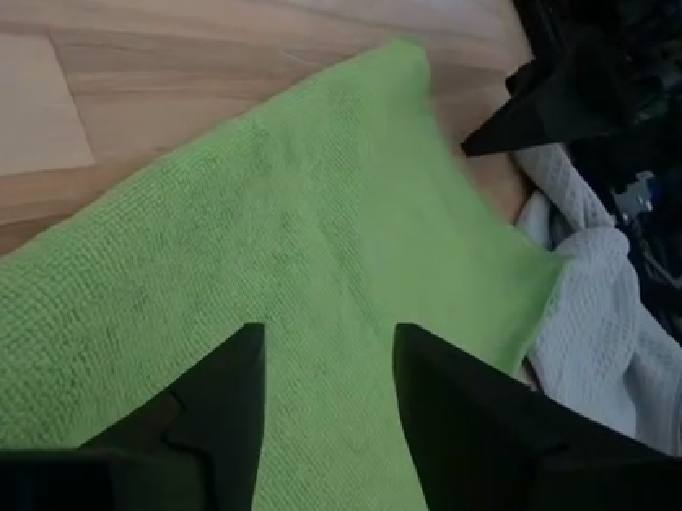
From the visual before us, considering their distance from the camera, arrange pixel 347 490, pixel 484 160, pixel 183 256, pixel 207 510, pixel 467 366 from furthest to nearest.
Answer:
pixel 484 160 > pixel 347 490 > pixel 183 256 > pixel 467 366 > pixel 207 510

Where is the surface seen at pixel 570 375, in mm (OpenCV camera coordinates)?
(154, 81, 373)

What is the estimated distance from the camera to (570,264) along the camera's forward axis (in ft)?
1.146

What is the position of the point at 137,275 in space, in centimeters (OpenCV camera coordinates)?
(-5.8, 0.6, 14.6)

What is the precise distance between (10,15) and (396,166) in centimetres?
19.1

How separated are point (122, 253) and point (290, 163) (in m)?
0.094

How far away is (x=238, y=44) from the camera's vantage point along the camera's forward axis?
0.219 meters

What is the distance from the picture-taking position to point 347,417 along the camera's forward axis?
20.6cm

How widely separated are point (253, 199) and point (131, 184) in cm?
5.1

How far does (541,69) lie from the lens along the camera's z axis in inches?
14.54

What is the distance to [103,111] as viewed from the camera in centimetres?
16.0

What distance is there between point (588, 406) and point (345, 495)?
25.5cm

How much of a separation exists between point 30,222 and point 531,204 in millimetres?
359

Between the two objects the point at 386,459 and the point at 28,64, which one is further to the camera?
the point at 386,459

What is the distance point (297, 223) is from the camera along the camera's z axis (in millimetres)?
212

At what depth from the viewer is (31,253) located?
127 millimetres

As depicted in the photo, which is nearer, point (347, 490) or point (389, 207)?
point (347, 490)

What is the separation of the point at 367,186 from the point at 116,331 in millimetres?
154

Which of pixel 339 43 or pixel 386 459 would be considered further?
pixel 339 43

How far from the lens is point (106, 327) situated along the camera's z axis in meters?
0.134

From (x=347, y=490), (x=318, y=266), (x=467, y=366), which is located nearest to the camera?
(x=467, y=366)

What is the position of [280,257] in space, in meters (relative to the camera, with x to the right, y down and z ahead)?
(-0.023, 0.001, 0.199)

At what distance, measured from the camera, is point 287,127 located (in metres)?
0.222
